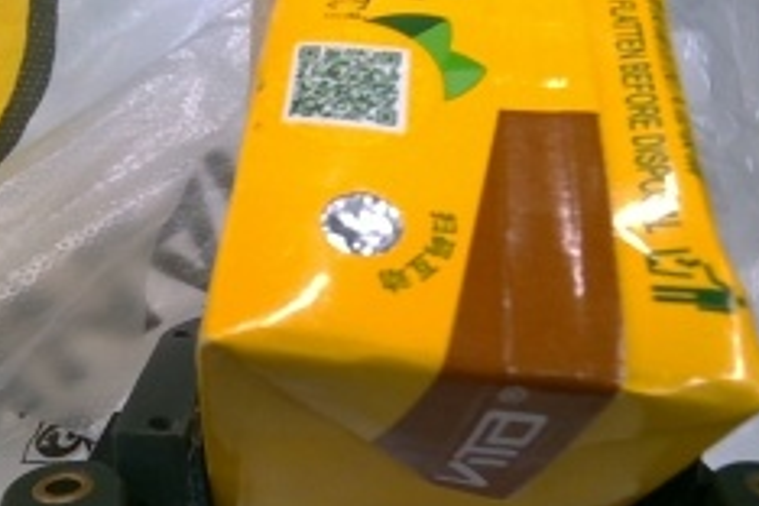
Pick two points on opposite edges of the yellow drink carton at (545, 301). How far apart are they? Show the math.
Physical size ≈ 4.4 cm
Endpoints: (209, 301), (747, 301)
Apparent size = 747 - 209 = 538 px
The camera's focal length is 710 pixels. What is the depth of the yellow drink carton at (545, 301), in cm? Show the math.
Depth = focal length * physical size / apparent size = 710 * 4.4 / 538 = 5.8 cm
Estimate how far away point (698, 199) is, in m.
0.062
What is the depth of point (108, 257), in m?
0.143
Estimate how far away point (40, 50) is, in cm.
13.1
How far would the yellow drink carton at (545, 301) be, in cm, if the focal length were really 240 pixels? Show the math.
Depth = focal length * physical size / apparent size = 240 * 4.4 / 538 = 2.0 cm
